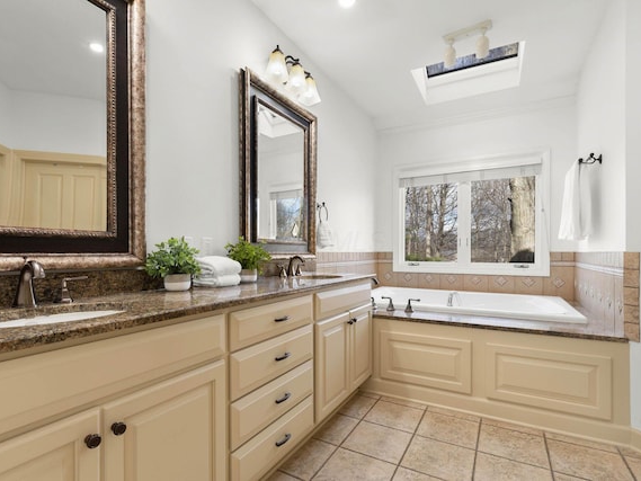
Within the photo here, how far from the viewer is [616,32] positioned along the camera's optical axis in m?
2.05

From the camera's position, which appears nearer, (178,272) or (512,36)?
(178,272)

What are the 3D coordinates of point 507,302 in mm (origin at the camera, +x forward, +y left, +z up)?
(3324, -1785, -593)

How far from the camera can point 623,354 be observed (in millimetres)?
1905

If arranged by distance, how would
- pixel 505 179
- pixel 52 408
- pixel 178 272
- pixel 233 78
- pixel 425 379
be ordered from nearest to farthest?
1. pixel 52 408
2. pixel 178 272
3. pixel 233 78
4. pixel 425 379
5. pixel 505 179

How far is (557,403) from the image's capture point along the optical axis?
6.72 ft

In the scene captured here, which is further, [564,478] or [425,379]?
[425,379]

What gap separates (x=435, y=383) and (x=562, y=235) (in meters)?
1.53

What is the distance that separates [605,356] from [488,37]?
7.28 ft

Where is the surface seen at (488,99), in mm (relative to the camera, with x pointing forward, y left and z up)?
(3371, -1627, 1368)

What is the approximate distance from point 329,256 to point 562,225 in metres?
1.83

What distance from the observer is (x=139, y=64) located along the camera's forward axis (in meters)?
1.45

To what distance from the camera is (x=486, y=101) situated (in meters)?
3.41

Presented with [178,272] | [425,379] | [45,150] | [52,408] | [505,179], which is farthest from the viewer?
[505,179]

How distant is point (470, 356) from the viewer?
2.25 metres

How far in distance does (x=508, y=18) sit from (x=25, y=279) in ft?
9.76

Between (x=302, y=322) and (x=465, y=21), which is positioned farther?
(x=465, y=21)

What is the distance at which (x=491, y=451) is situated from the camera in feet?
6.05

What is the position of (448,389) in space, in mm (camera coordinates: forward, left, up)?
(2309, -854, -992)

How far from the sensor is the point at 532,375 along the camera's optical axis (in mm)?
2101

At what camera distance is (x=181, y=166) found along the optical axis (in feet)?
5.54

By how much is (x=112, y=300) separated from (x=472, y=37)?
282 centimetres

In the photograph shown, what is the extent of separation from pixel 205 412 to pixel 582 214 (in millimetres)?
2729
